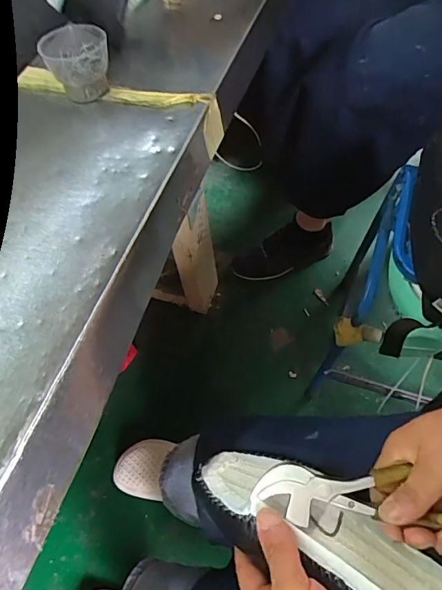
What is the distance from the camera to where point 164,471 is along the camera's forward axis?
499mm

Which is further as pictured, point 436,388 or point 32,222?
point 436,388

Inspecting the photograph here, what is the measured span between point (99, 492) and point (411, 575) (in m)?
0.734

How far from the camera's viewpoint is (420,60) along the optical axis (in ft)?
2.276

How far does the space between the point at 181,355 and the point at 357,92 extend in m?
0.654

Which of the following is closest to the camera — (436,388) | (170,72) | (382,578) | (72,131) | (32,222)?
(382,578)

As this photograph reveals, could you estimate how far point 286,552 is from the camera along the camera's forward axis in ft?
1.041

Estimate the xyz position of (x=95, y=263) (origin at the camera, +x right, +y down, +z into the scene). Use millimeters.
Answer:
(-98, -24, 342)

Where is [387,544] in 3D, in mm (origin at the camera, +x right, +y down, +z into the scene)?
(128, 192, 339)

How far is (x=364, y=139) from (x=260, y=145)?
0.737 ft

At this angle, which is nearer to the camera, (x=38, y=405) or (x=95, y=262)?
(x=38, y=405)

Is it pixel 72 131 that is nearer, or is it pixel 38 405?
pixel 38 405

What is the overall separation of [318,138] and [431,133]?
0.220m

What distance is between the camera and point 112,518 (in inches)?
34.76

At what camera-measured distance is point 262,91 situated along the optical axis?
818 mm

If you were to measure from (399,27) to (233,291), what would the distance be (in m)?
0.650

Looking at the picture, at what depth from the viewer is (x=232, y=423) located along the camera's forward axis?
984 millimetres

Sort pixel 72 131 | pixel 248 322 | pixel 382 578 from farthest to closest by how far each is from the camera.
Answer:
pixel 248 322 → pixel 72 131 → pixel 382 578

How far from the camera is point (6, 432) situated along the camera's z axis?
0.279 meters

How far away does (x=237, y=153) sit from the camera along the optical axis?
1032 millimetres

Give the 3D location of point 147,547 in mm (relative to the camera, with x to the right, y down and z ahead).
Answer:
(-143, 489, 852)

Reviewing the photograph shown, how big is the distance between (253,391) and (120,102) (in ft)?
2.352

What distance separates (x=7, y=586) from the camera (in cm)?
25.9
